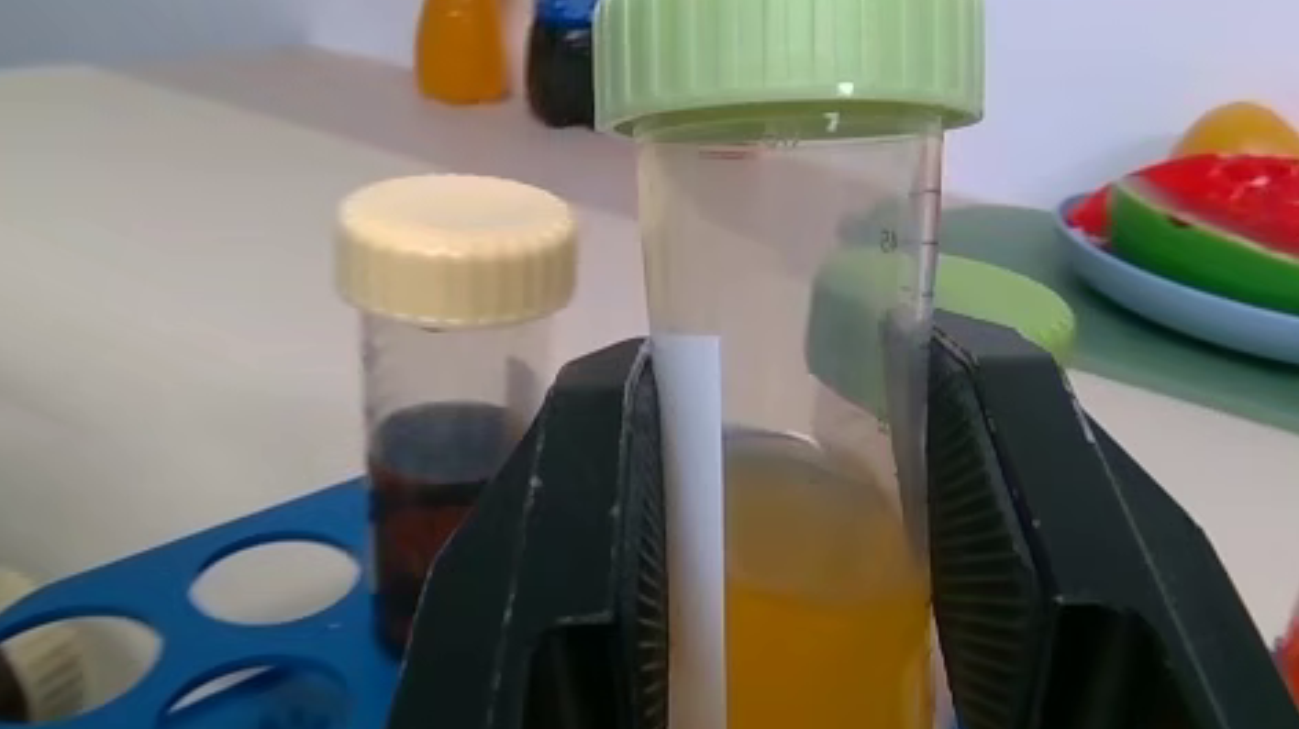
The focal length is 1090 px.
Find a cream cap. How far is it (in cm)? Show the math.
Pixel: (438, 248)
Edge pixels: (337, 251), (573, 251)
Span in pixels = 573 - 337 = 236 px
Actual span ~ 3.1 cm
Depth = focal length * actual span / span in pixels = 1090 * 3.1 / 236 = 14.3 cm
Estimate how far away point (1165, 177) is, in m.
0.51
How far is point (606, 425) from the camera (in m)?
0.08
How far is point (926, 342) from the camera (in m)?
0.09
